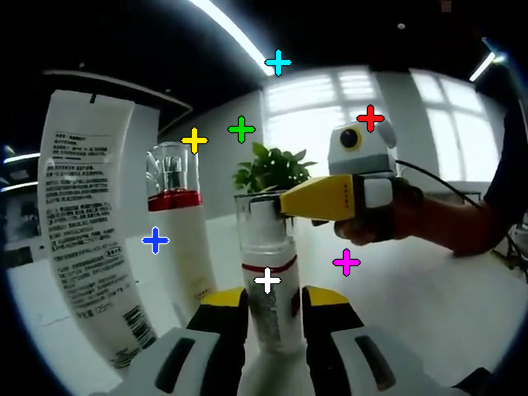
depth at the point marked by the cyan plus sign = 191.1 centimetres
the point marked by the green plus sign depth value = 243.0 centimetres
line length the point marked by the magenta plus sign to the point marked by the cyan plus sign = 278.4 centimetres
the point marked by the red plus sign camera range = 178.9 centimetres
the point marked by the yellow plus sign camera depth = 278.9 centimetres
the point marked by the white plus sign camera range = 8.8 centimetres
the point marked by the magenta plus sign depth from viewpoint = 27.2 centimetres
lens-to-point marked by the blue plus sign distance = 10.3 centimetres
